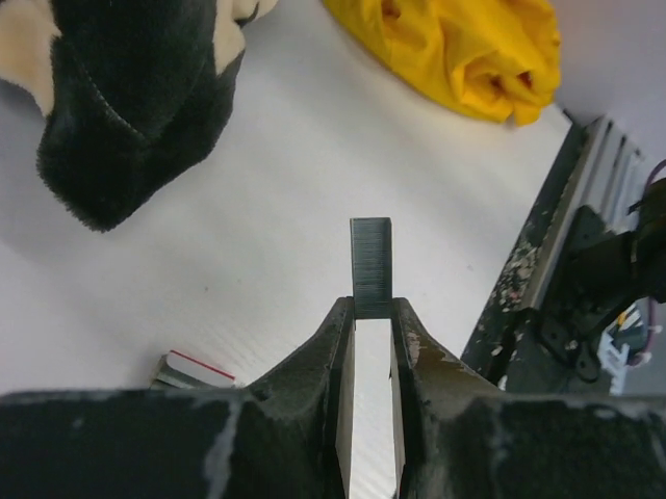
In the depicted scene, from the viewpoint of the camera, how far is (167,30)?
7.36 inches

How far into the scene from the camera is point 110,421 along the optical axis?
0.112 ft

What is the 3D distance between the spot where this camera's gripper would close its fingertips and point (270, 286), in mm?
157

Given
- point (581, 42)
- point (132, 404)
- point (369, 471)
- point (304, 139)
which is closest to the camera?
point (132, 404)

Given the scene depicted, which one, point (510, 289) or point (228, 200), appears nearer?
point (228, 200)

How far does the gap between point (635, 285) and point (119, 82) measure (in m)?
0.397

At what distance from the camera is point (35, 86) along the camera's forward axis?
20.6 centimetres

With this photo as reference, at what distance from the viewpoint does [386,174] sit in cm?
37.7

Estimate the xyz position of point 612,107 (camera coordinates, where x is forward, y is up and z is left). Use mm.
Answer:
(599, 203, -397)

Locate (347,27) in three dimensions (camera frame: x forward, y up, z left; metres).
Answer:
(0.416, 0.206, -0.014)

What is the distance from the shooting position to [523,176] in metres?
0.463

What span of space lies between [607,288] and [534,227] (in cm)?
9.6

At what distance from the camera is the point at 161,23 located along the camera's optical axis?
0.606 feet

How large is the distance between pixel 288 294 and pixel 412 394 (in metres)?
0.228

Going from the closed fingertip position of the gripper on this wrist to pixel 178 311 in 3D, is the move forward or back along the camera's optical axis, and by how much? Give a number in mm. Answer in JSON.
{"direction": "forward", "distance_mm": 118}

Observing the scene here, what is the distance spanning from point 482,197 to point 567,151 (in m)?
0.212

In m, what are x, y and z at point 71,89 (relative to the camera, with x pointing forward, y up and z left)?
(0.187, 0.063, 0.102)

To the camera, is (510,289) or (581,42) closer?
(510,289)

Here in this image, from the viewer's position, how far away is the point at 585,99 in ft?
2.008

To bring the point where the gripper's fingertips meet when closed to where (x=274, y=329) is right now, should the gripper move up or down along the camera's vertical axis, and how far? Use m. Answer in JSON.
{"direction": "down", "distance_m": 0.031}

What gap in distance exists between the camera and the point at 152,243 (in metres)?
0.275

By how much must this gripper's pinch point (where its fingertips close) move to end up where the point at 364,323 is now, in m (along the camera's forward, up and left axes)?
(0.167, -0.033, -0.009)

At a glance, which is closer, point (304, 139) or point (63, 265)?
point (63, 265)

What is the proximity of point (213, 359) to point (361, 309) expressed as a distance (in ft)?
0.486

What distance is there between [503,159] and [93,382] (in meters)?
0.404

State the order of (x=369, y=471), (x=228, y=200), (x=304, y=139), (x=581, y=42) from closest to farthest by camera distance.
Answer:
1. (x=369, y=471)
2. (x=228, y=200)
3. (x=304, y=139)
4. (x=581, y=42)

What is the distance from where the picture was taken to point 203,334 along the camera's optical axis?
26.8 centimetres
